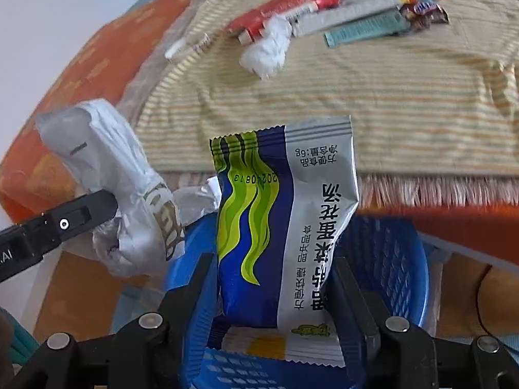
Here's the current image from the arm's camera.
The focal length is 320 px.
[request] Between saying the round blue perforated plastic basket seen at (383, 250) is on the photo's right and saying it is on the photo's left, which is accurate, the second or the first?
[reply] the first
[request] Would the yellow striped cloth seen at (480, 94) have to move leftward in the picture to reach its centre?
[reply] yes
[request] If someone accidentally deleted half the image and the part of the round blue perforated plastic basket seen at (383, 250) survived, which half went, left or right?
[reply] left
